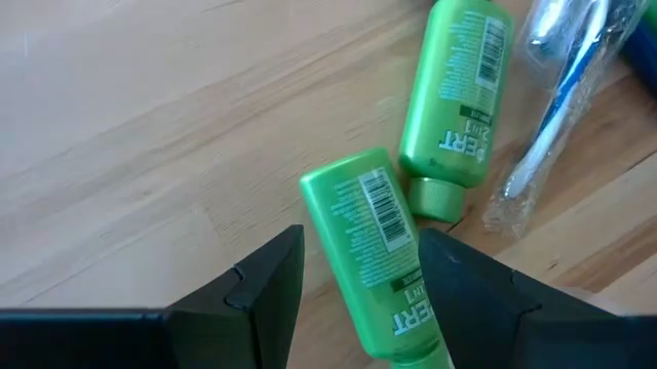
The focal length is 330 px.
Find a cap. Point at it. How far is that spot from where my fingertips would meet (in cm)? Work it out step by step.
Where the fingertips would meet: pixel (361, 245), depth ≈ 11.0 cm
Cap: pixel (436, 196), depth ≈ 13.6 cm
Forward = object depth - fingertip depth = 13.6 - 11.0 = 2.6 cm
Right of the fingertips ≈ 3.3 cm
Down from the fingertips ≈ -1.5 cm
Total distance = sqrt(forward^2 + right^2 + down^2) = sqrt(2.6^2 + 3.3^2 + (-1.5)^2) = 4.5 cm
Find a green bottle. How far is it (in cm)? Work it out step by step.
Position in the image: (464, 56)
Edge pixels: (410, 100), (496, 117)
Span in the image = sqrt((496 - 410)^2 + (117 - 100)^2) = 88 px
Real span ≈ 3.6 cm
Depth = focal length * real span / span in the image = 330 * 3.6 / 88 = 13.5 cm
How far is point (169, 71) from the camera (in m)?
0.140
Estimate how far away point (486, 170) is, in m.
0.139
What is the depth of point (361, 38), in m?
0.157
